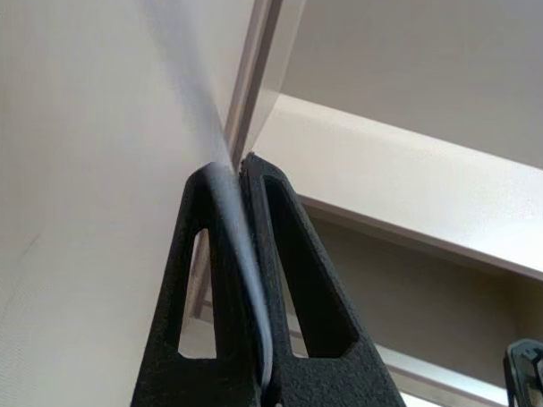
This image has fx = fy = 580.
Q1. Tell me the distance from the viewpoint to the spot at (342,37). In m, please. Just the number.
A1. 1.33

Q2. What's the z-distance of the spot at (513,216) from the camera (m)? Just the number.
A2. 1.31

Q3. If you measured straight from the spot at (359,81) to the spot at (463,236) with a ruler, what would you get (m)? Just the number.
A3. 0.42

